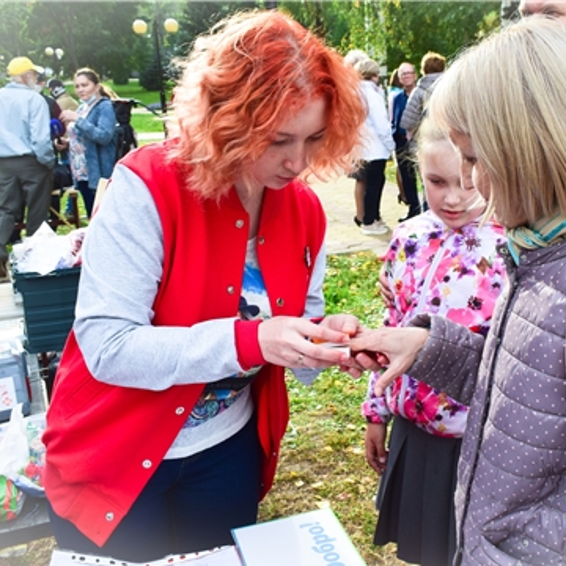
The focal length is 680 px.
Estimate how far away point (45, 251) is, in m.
3.373
